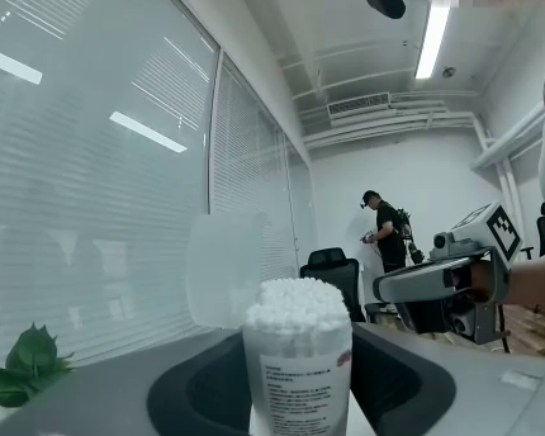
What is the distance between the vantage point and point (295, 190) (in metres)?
2.078

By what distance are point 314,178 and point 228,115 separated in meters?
2.198

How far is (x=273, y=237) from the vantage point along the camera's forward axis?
4.497 ft

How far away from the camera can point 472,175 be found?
2007 mm

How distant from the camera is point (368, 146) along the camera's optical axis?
282.0 centimetres

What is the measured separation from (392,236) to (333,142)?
1727mm

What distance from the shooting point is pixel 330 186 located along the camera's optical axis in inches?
115.35

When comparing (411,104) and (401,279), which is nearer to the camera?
(401,279)

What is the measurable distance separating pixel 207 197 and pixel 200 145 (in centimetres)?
24.0

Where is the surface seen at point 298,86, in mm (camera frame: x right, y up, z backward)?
(334, 2008, -2615)

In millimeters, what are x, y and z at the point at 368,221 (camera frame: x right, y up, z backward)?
(1413, -35, -2609)

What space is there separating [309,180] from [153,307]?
262.1cm

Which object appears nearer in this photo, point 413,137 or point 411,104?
point 411,104

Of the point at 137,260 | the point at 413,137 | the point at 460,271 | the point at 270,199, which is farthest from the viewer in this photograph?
the point at 413,137

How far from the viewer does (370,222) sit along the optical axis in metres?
2.591

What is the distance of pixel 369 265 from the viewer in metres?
2.485

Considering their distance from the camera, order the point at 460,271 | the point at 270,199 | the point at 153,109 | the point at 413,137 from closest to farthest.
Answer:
the point at 460,271, the point at 153,109, the point at 270,199, the point at 413,137

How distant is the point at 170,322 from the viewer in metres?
0.551

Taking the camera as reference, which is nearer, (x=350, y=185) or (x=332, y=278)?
(x=332, y=278)

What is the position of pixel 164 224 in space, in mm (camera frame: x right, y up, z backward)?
(-364, -20, -617)

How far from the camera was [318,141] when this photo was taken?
2825 mm

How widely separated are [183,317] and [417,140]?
3.626m

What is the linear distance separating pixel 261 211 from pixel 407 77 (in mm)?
2998
